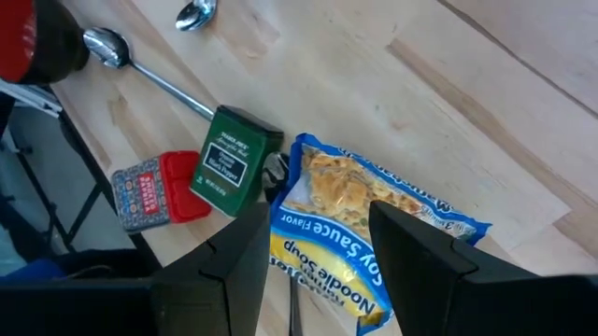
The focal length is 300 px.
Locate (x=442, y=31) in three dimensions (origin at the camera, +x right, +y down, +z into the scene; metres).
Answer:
(0.098, -0.091, 0.204)

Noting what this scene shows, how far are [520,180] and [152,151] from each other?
339 millimetres

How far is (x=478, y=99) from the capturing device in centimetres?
19.7

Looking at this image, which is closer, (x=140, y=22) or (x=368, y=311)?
(x=368, y=311)

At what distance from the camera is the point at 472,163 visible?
7.90 inches

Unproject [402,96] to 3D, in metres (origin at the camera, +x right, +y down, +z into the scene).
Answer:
(0.075, -0.050, 0.218)

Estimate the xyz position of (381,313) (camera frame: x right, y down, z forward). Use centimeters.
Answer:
(5.2, 9.1, 18.7)

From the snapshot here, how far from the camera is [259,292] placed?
0.087m

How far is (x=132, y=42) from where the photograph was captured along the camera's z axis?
34.6cm

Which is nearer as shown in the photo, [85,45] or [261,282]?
[261,282]

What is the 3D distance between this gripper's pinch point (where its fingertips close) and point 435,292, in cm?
4.8

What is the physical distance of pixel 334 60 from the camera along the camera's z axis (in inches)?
9.44

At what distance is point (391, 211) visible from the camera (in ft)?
0.309

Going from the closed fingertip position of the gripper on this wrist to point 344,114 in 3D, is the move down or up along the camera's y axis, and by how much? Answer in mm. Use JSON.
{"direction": "up", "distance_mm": 59}

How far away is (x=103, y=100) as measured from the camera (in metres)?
0.377

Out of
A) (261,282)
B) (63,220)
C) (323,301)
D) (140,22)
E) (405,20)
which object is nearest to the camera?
(261,282)

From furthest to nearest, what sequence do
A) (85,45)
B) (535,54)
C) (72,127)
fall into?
(72,127)
(85,45)
(535,54)

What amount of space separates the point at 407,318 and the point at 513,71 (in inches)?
7.12

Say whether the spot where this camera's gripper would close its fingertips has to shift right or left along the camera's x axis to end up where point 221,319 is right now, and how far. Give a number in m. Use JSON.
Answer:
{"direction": "left", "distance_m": 0.025}

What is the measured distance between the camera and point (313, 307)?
260 mm

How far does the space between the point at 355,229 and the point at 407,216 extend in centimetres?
9.9

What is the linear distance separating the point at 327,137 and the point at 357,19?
9.2 cm

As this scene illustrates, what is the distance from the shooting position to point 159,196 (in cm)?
27.3

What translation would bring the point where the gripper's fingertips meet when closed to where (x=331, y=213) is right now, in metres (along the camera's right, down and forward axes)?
(0.011, 0.012, 0.086)

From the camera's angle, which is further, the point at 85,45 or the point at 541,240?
the point at 85,45

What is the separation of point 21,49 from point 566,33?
1.747 feet

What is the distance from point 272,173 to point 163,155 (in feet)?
0.344
